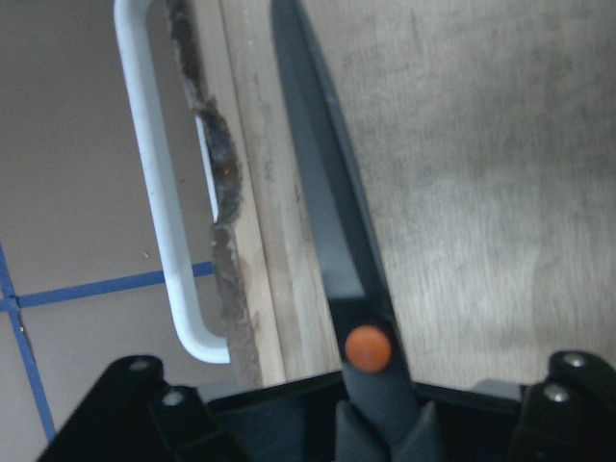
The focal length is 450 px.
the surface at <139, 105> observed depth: 19 centimeters
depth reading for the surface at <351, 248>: 11 centimeters
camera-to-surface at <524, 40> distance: 19 centimeters
